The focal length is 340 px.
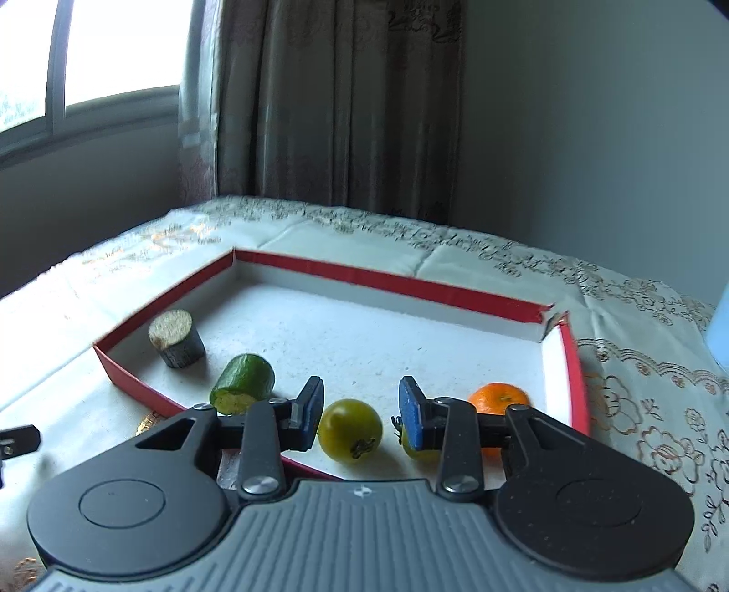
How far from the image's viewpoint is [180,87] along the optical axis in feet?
2.034

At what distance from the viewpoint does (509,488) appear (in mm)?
52

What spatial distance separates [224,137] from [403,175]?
0.620 m

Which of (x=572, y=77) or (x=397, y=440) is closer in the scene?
(x=397, y=440)

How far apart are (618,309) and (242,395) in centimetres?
41.4

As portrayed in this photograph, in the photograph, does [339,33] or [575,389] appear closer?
[575,389]

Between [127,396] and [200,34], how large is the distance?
2.658 feet

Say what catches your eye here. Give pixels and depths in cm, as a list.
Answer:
- dark sugarcane stub [177,338]: 20.7 cm
- white floor [387,334]: 27.3 cm
- orange [500,397]: 17.1 cm
- green tomato [350,431]: 15.0 cm

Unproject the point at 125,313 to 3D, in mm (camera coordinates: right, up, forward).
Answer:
(-235, -10, 282)

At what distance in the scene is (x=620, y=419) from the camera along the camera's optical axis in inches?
7.48

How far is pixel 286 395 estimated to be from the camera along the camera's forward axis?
0.702ft

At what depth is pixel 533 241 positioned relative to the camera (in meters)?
1.008

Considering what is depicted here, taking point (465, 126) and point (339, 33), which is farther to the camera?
point (465, 126)

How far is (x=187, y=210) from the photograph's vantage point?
0.577m

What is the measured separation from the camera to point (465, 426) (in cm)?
7.8

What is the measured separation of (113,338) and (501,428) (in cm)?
25.3

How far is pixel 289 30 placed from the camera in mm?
572

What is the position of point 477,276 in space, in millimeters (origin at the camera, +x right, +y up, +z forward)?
(136, 31, 381)
